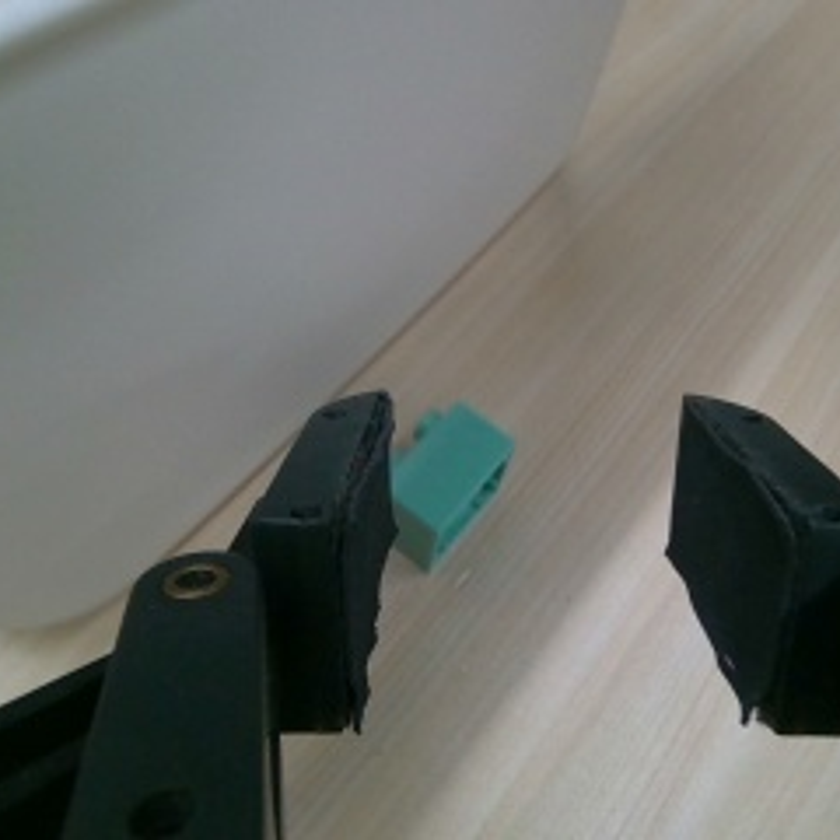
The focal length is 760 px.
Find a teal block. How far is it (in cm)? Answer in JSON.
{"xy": [449, 467], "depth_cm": 18.3}
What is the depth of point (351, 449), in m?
0.087
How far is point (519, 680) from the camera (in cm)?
19.2
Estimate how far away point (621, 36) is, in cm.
31.9
